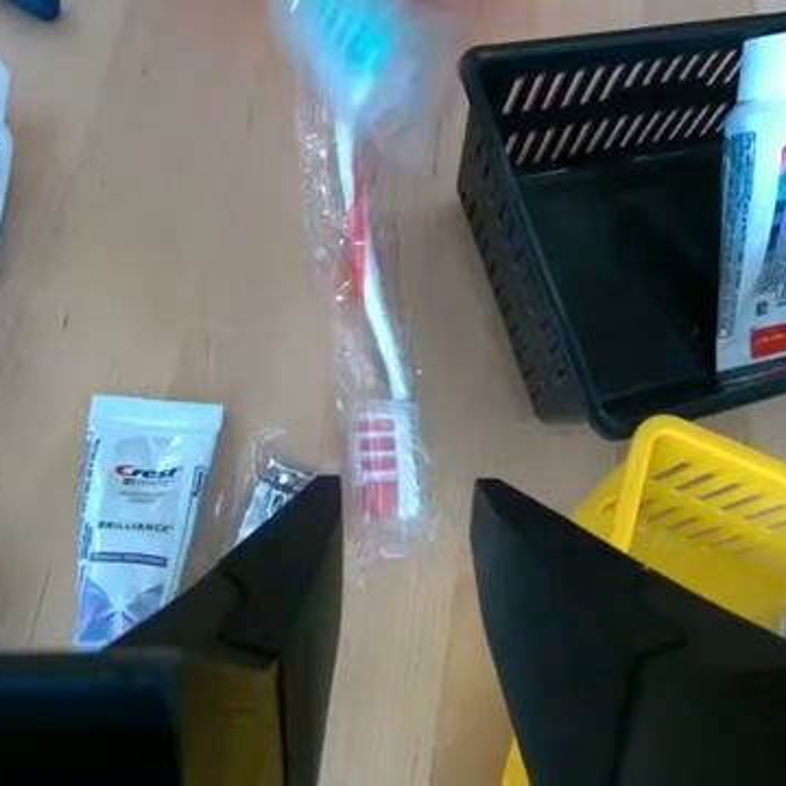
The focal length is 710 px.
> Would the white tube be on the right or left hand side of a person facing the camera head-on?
Left.
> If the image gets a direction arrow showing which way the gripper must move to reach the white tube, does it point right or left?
Right.
